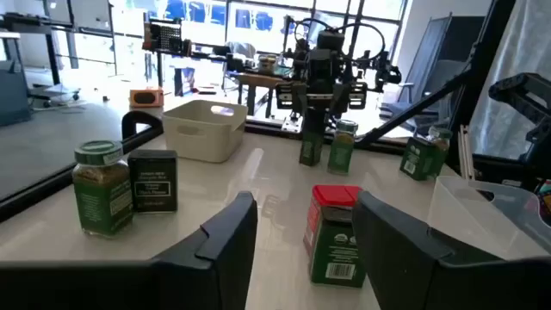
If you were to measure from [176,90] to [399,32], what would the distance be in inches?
121.31

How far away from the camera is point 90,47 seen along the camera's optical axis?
3976 mm

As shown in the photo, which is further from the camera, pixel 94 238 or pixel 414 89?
pixel 414 89

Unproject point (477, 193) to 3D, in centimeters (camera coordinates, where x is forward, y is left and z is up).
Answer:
(49.0, -35.4, -6.2)

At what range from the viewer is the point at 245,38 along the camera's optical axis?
3739mm

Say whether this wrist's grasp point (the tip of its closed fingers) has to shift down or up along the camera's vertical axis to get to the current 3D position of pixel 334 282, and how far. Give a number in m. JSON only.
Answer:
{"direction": "down", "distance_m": 0.130}

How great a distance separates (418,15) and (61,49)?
5056mm

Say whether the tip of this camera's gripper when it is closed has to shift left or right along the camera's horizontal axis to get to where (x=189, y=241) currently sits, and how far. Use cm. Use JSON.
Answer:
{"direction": "left", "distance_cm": 3.1}

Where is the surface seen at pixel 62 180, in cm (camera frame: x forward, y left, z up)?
(44.9, 35.1, -3.6)

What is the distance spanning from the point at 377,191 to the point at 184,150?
17.45 inches

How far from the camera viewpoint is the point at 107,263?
0.116 feet

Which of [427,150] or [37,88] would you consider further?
[37,88]

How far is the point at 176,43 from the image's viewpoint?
3011mm

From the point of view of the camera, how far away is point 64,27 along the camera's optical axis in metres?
3.69

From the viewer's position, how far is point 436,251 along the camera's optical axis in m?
0.06

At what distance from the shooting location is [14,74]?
2.95m

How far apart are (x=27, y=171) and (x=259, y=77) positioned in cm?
193.3

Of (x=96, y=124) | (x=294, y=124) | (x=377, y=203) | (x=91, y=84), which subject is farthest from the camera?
(x=91, y=84)

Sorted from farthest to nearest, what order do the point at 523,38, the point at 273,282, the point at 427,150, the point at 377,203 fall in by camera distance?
the point at 523,38, the point at 427,150, the point at 273,282, the point at 377,203

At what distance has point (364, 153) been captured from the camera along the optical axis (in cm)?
83.1

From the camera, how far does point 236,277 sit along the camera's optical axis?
2.92 inches

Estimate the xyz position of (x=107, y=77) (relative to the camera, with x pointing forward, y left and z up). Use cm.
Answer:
(414.2, 256.3, 121.7)

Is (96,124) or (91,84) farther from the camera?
(91,84)

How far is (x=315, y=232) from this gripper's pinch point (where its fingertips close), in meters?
0.23

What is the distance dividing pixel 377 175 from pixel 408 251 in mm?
661

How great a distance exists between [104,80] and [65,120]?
3.832ft

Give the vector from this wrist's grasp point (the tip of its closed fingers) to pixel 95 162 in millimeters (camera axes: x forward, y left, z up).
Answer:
(215, 225, 14)
